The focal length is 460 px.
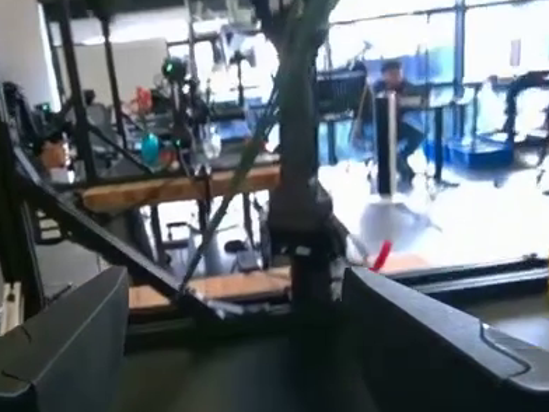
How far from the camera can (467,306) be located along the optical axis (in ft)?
2.011

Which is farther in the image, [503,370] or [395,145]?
[395,145]

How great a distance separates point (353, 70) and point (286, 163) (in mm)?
3521

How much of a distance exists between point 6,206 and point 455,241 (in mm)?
2861

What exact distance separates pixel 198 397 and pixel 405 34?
463.6 centimetres

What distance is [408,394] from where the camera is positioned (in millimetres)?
86

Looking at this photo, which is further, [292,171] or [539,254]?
[539,254]

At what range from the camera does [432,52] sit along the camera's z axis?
458.6 centimetres

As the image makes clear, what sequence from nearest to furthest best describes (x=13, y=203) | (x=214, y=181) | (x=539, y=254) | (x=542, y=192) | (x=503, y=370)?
(x=503, y=370), (x=13, y=203), (x=539, y=254), (x=214, y=181), (x=542, y=192)

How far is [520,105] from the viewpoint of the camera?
4624mm

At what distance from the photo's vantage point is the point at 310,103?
53.3 centimetres

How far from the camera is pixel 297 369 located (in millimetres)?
494

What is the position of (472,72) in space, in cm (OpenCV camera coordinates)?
(182.7, -125.6, 462.9)

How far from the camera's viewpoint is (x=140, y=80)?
2.429m

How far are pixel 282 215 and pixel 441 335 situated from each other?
46.9 cm

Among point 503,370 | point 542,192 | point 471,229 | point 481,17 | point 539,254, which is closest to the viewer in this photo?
point 503,370

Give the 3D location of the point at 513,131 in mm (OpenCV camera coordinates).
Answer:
(2200, -700, 4665)

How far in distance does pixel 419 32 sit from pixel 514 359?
16.220 ft

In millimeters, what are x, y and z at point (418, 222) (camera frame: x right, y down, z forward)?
(979, 114, 3374)

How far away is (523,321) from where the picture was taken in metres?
0.570

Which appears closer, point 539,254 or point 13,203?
point 13,203

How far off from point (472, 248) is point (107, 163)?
2.144 m

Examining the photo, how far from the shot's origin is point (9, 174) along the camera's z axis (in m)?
0.472
